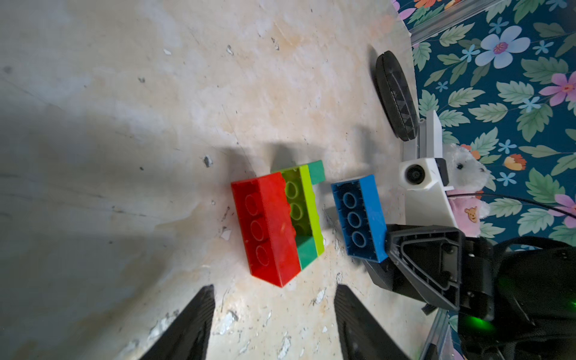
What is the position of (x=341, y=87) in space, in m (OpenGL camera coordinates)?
(0.083, 0.114, -0.263)

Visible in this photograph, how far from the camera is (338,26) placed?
274 millimetres

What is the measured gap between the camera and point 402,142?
17.00 inches

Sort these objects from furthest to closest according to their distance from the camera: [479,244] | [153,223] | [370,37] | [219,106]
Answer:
[370,37], [479,244], [219,106], [153,223]

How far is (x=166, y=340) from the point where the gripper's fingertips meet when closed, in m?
0.048

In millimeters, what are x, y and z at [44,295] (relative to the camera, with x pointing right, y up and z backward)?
(-92, -42, -78)

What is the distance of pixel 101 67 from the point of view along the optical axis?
97mm

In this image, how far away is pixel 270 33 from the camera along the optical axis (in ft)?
0.590

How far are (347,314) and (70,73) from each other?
15.4 centimetres

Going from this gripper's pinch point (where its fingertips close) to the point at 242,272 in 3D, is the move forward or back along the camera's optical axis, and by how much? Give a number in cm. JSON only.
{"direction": "forward", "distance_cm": 4.3}

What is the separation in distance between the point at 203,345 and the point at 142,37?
145 mm

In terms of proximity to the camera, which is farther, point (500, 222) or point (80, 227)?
point (500, 222)

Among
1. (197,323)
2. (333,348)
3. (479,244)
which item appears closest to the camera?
(197,323)

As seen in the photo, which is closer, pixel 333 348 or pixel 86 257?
pixel 86 257

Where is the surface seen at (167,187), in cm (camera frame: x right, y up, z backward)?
(-6.1, -0.4, -11.1)

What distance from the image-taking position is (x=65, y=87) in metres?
0.088

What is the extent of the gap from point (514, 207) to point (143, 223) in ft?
2.571

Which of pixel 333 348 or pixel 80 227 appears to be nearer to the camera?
pixel 80 227

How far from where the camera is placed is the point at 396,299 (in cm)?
32.6

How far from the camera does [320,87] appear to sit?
22.7cm

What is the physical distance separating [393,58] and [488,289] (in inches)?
12.61

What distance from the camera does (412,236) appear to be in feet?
0.558

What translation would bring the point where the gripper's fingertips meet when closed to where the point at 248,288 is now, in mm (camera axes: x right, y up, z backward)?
(-21, -20, -45)

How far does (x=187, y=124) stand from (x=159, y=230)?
0.195 feet

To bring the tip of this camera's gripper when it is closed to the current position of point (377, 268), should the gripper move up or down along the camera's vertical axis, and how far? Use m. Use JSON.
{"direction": "down", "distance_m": 0.032}

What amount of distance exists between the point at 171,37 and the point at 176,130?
53mm

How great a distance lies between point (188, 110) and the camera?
0.404 ft
